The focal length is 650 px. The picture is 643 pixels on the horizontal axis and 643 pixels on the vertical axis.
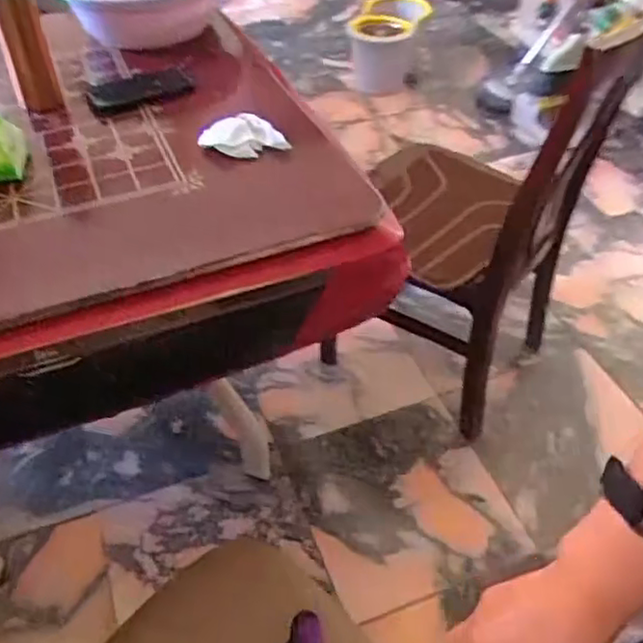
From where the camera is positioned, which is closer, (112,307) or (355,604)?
(112,307)

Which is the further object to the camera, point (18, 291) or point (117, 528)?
point (117, 528)

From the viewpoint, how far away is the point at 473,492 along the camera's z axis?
57.78 inches

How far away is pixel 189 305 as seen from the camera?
0.760m

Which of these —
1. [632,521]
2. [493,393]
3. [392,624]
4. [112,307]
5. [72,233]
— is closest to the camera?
[632,521]

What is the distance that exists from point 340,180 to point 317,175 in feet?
0.129

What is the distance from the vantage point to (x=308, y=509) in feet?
4.665

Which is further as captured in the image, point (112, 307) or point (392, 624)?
point (392, 624)

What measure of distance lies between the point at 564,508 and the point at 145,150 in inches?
44.21

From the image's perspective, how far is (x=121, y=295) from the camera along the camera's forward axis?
0.735 metres

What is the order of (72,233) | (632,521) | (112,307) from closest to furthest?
(632,521) < (112,307) < (72,233)

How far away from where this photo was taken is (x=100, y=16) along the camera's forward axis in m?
1.109

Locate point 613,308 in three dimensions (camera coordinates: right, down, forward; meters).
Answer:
(0.830, -0.039, 1.906)

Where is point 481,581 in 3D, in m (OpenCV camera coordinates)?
(0.315, 0.514, 1.325)

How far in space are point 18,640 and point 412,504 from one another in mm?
824

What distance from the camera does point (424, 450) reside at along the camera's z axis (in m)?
1.546

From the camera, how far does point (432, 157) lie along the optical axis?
151.8cm

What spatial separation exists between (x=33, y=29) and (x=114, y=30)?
0.303 meters

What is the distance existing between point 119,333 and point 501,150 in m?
2.214

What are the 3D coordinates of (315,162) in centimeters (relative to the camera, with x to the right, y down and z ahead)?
(-0.9, -23.6, 96.7)

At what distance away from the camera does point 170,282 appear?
752 mm

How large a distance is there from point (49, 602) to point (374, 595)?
25.28 inches

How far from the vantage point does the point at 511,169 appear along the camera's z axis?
2513 millimetres
